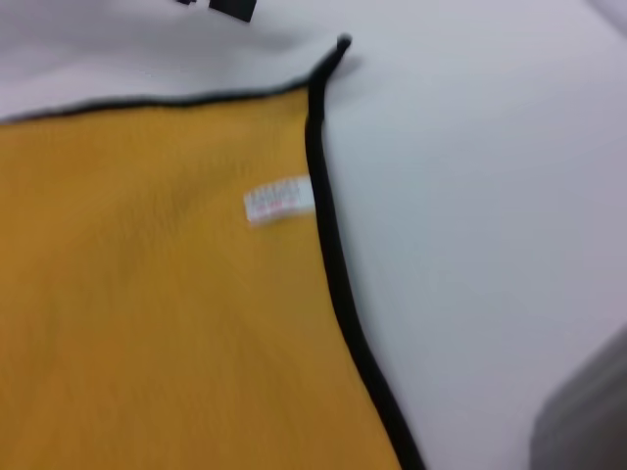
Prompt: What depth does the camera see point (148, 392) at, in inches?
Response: 9 in

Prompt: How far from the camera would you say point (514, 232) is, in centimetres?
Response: 31 cm

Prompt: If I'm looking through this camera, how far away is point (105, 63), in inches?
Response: 14 in

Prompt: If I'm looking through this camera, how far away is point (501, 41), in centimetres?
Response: 40 cm

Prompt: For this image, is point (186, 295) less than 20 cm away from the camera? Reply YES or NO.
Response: NO

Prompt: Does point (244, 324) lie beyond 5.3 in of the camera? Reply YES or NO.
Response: YES

